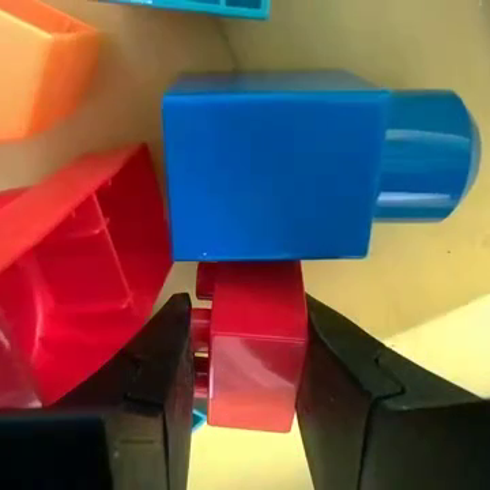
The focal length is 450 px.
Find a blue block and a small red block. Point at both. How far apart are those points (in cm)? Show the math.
Blue block: pixel (282, 162), depth ≈ 7.5 cm
Small red block: pixel (247, 339), depth ≈ 8.4 cm
Gap across the image ≈ 3.2 cm
Depth gap = 8.4 − 7.5 = 0.9 cm
Total distance = √(gap across the image² + depth gap²) = √(3.2² + 0.9²) = 3.3 cm
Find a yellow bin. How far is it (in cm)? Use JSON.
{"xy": [452, 294], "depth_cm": 12.5}
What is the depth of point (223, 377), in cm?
8.8
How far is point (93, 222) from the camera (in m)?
0.086
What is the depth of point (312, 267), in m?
0.124
